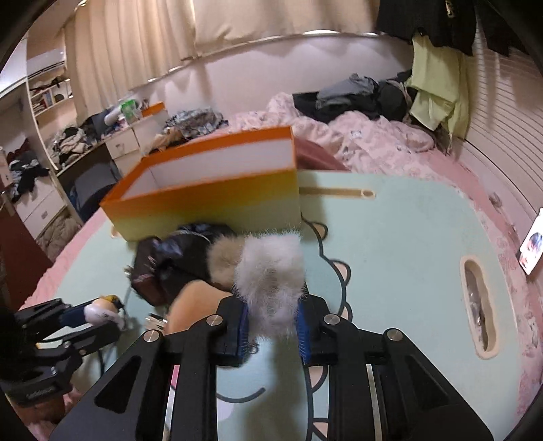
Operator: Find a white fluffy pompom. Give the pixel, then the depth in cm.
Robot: (272, 271), 10.5 cm
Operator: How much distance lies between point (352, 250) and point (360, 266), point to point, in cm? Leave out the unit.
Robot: 1.8
